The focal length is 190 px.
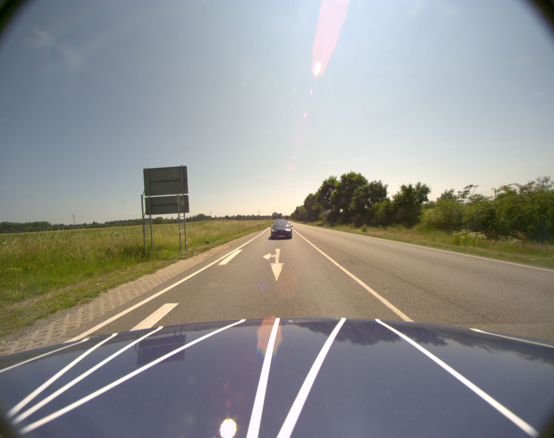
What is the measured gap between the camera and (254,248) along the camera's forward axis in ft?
36.5

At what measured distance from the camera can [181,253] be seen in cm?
988

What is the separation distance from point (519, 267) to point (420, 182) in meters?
17.1

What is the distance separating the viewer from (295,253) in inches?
365

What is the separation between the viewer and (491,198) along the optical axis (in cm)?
1172

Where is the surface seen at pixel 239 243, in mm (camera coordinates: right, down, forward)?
(-2761, 1588, 14085)

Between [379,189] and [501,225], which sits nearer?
[501,225]

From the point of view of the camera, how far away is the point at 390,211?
21.8m

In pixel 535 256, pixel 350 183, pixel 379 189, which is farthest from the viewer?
pixel 350 183

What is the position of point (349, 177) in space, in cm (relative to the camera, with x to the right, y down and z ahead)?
(1342, -822, 3667)

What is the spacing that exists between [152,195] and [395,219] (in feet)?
72.6

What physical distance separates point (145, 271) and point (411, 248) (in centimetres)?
1145

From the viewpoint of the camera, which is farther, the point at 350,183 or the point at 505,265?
the point at 350,183

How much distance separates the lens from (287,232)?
15.2 meters

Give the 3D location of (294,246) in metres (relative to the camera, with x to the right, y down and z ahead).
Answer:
(0.99, 1.52, 11.77)

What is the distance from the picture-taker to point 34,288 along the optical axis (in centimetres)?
484

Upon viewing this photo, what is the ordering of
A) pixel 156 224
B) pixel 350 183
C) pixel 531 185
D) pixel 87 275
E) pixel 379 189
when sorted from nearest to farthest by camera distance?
pixel 87 275
pixel 531 185
pixel 379 189
pixel 350 183
pixel 156 224

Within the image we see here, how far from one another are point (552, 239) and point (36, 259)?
67.3 ft

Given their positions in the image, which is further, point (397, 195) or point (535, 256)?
point (397, 195)

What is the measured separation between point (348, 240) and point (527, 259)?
7.92 meters

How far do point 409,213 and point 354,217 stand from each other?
12.1 meters

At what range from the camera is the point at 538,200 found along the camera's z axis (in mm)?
9160

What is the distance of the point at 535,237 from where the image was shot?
9417mm
